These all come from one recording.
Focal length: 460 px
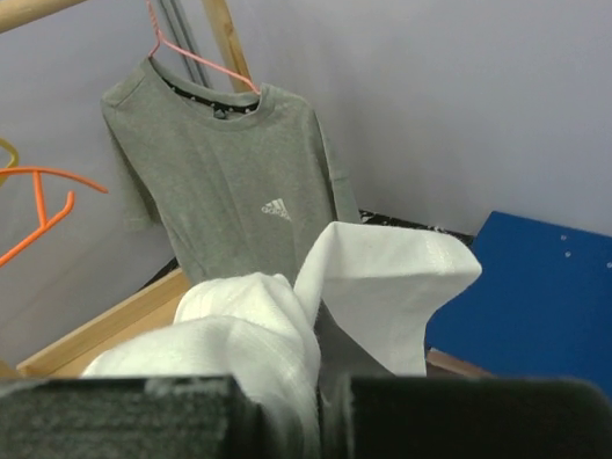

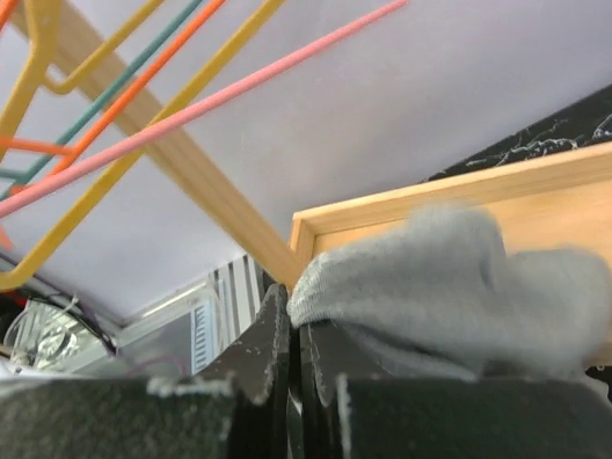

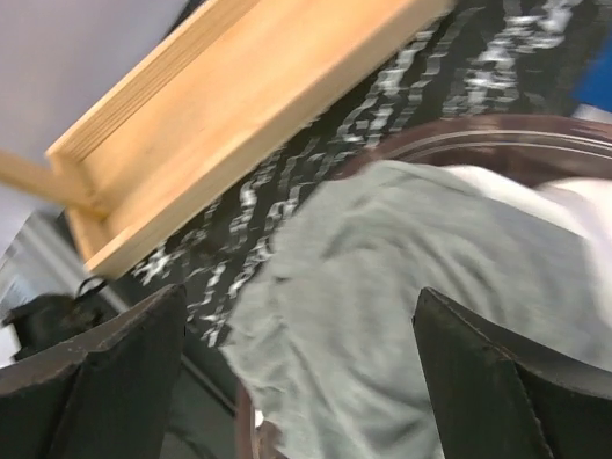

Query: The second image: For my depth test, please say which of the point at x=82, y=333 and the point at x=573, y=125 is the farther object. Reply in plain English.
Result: Comparing the point at x=573, y=125 and the point at x=82, y=333, the more distant object is the point at x=82, y=333.
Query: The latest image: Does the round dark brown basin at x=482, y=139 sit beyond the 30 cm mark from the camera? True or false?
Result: True.
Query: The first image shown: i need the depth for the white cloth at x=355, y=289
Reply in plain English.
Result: The white cloth at x=355, y=289 lies at roughly 16.0 cm from the camera.
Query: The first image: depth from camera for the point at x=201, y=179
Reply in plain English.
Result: The range from the camera to the point at x=201, y=179 is 69.9 cm.
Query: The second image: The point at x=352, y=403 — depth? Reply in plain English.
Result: The point at x=352, y=403 lies at roughly 3.3 cm from the camera.
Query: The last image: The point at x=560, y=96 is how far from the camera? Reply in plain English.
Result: The point at x=560, y=96 appears at a camera distance of 47.5 cm.
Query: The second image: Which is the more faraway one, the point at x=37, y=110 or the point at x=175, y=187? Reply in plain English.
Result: As for the point at x=37, y=110 and the point at x=175, y=187, the farther away is the point at x=175, y=187.
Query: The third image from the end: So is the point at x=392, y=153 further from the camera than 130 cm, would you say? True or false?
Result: False.
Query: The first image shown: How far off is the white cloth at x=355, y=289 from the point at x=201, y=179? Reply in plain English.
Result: Going straight from the point at x=201, y=179 to the white cloth at x=355, y=289 covers 57.6 cm.
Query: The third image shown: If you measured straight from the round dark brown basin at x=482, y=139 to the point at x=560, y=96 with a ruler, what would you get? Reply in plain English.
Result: The vector from the round dark brown basin at x=482, y=139 to the point at x=560, y=96 has a length of 14.7 cm.
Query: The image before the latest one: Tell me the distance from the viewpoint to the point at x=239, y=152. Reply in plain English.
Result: The distance from the camera to the point at x=239, y=152 is 62.8 cm.
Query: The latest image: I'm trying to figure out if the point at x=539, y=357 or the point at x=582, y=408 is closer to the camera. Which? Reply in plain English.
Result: Looking at the point at x=539, y=357 and the point at x=582, y=408, the camera sits closer to the point at x=582, y=408.
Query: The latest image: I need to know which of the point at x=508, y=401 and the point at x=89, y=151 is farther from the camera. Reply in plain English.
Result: Of the point at x=508, y=401 and the point at x=89, y=151, the one sitting further away is the point at x=89, y=151.
